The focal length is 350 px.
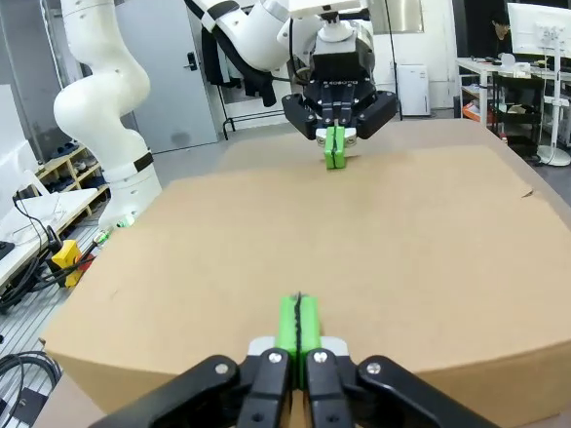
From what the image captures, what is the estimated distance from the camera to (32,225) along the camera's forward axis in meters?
0.85

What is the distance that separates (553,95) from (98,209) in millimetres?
4045

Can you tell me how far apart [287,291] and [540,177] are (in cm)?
49.3

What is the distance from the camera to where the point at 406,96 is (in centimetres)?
347.0

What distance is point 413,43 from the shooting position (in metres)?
3.34

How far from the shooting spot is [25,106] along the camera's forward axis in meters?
2.43

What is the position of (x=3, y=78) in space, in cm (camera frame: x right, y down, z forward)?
(-243.3, -119.4, 212.6)

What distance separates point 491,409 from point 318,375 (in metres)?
0.13

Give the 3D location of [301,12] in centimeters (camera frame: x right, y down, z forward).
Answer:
(1.7, -20.3, 30.9)

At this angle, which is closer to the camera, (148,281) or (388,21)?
(148,281)

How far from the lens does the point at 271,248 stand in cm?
21.6

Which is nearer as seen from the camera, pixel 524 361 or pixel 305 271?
pixel 524 361

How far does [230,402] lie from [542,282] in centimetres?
15.9

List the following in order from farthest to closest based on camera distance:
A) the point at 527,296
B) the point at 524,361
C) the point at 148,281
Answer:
the point at 148,281, the point at 527,296, the point at 524,361

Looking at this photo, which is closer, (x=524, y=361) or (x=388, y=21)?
(x=524, y=361)

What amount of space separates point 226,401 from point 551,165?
3.06 metres

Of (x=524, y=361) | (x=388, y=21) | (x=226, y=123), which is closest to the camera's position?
(x=524, y=361)

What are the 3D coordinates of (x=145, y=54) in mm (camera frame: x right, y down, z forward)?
(-1531, -1771, 3347)

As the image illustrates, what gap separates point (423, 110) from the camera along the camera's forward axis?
351.4 cm

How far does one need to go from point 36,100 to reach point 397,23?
375.2 centimetres

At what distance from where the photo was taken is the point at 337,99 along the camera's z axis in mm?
353

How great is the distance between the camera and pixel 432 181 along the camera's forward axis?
0.27 meters

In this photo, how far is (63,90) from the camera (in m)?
0.52
